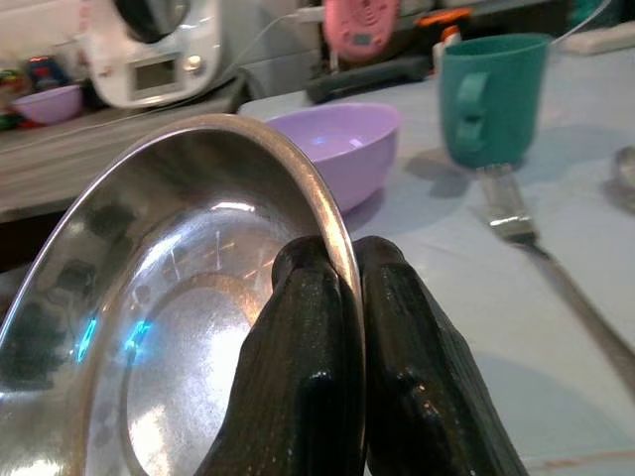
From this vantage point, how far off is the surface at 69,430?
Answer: About 0.158 m.
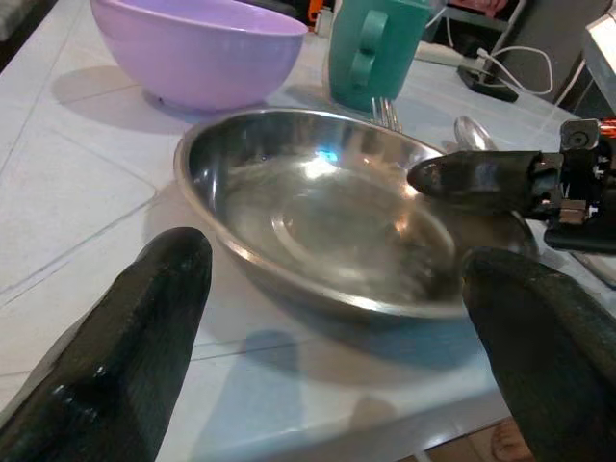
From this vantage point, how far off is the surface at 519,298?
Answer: About 0.076 m.
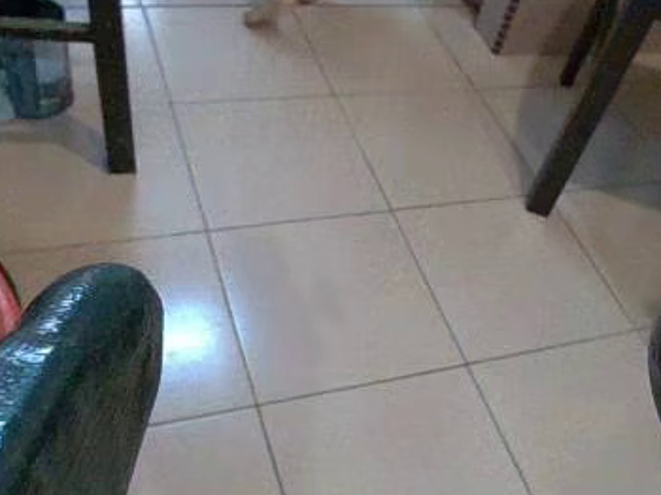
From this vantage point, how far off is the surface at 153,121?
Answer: About 1.134 m.
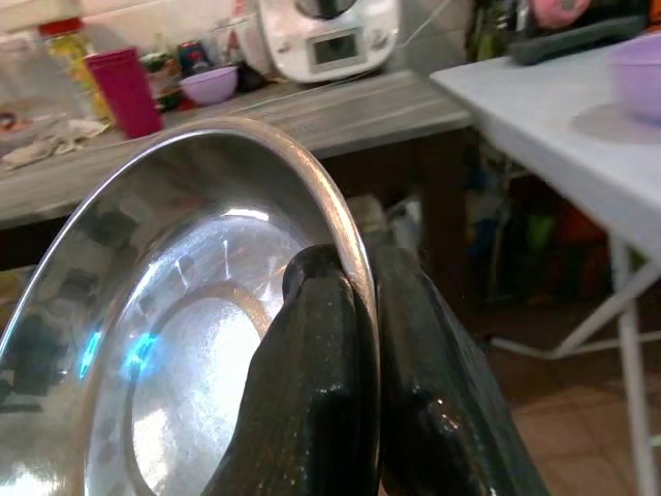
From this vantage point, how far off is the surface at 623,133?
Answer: About 0.394 m.
